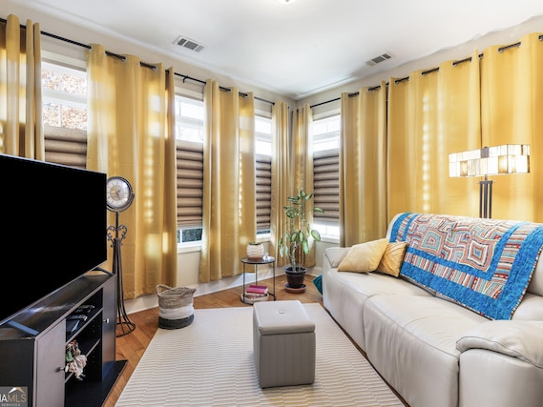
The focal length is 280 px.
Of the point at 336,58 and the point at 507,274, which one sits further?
the point at 336,58

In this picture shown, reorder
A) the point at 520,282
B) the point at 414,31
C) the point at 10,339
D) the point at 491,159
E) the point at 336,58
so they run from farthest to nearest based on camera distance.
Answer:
the point at 336,58, the point at 414,31, the point at 491,159, the point at 520,282, the point at 10,339

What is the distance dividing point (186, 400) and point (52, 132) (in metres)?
2.44

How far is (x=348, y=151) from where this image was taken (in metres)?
3.86

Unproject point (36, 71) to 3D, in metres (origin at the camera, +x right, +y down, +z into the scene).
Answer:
(-1.95, -1.10, 2.35)

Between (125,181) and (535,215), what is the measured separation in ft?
11.6

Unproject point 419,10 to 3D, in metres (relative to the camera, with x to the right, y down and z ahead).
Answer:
(1.27, -1.66, 2.43)

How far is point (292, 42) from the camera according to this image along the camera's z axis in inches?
116

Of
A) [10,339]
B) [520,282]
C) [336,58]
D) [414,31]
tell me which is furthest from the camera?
[336,58]

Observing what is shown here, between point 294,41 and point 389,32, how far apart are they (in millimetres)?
941

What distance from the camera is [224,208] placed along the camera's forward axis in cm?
368

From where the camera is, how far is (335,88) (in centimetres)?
411

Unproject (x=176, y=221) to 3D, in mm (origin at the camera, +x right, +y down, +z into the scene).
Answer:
(-1059, 201, 3138)

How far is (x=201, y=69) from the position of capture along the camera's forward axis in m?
3.52

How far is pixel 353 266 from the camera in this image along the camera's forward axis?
2.70m

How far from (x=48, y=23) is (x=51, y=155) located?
3.85 feet

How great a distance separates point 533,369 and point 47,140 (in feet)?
11.3

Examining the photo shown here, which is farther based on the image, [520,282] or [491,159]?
[491,159]

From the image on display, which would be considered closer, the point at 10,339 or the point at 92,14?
the point at 10,339

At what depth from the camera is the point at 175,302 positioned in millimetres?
2591

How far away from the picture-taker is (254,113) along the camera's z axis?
13.0ft

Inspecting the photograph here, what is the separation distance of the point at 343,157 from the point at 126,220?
9.11 ft

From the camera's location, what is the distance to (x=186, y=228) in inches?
135
